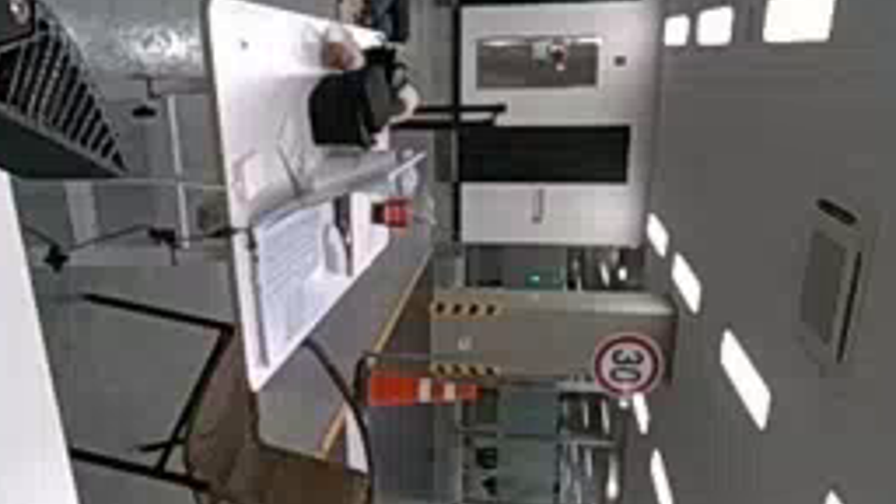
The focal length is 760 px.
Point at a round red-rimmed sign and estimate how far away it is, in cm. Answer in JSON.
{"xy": [628, 355], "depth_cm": 501.5}
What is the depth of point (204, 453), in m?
1.732
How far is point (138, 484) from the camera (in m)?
2.318
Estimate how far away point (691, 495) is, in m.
7.014
